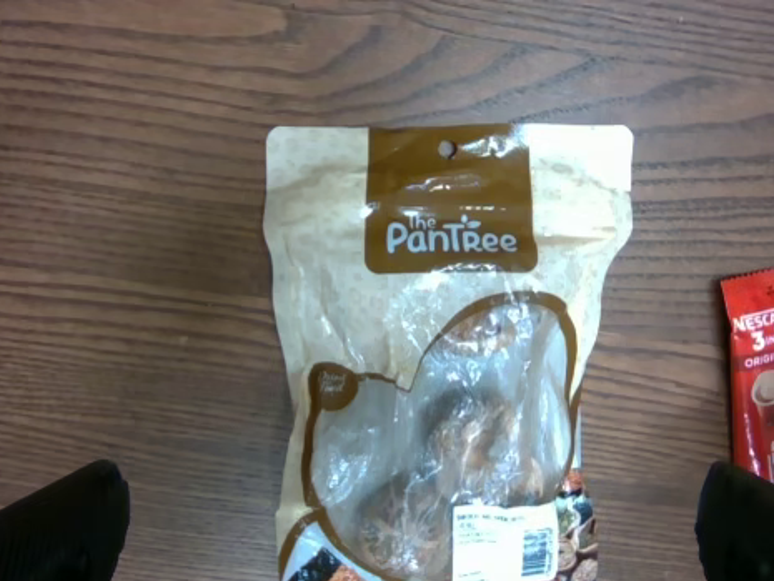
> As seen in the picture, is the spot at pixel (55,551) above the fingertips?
No
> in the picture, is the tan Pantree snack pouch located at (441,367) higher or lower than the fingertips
Higher
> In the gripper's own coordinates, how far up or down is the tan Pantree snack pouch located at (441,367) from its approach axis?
Down: 52 millimeters
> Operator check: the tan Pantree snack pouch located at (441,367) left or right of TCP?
Right
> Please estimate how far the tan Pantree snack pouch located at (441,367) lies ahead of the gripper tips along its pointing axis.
About 120 millimeters
